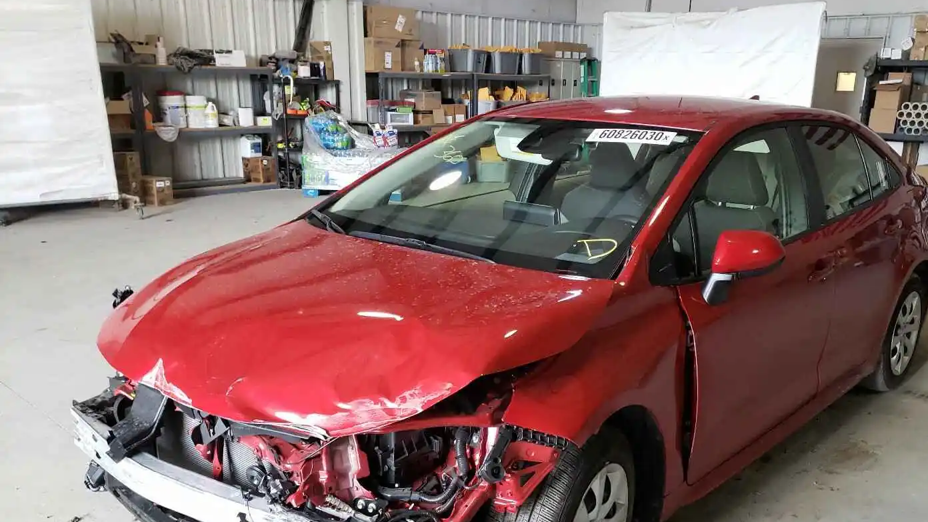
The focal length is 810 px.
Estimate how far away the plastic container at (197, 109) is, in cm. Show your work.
Edges: (196, 95), (196, 128)
Physical size ≈ 37.7 cm
Size in pixels = 128 - 95 = 33 px
Depth = focal length * physical size / size in pixels = 810 * 37.7 / 33 = 925.4 cm
